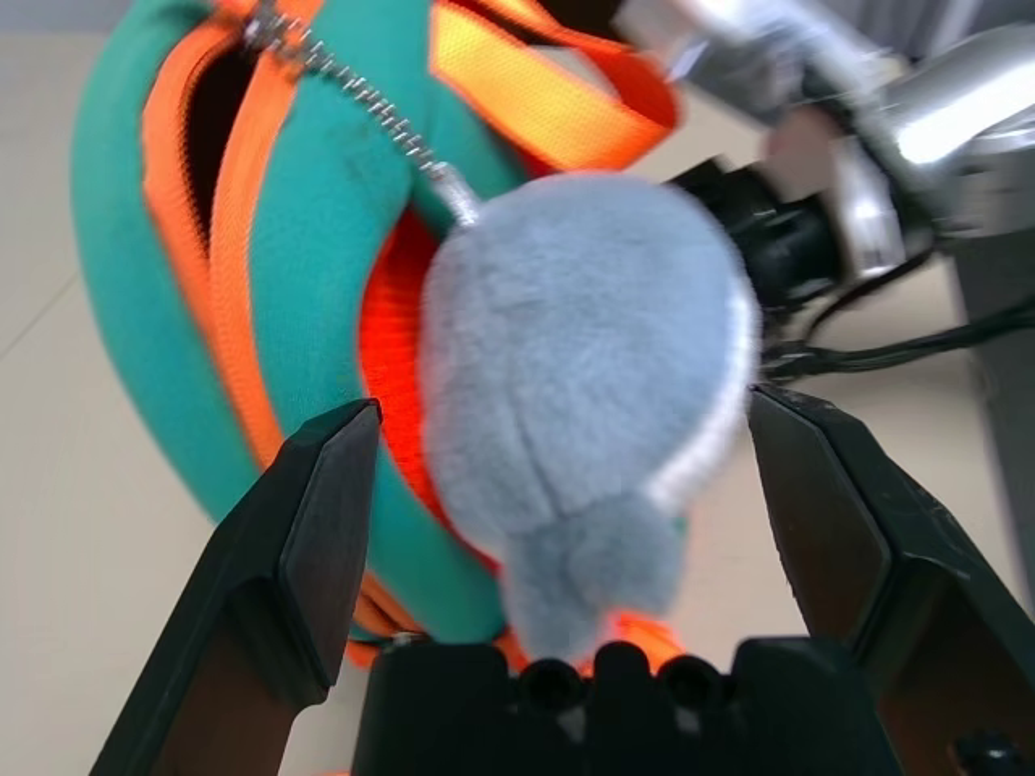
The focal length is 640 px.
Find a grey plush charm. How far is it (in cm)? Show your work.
Position in the image: (591, 338)
Edge pixels: (588, 173), (588, 653)
Apparent span = 653 - 173 = 480 px
Real span: about 9.2 cm
Distance from the camera = focal length * real span / apparent span = 640 * 9.2 / 480 = 12.3 cm
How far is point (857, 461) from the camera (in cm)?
8.8
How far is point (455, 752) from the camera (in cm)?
5.6
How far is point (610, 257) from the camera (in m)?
0.118
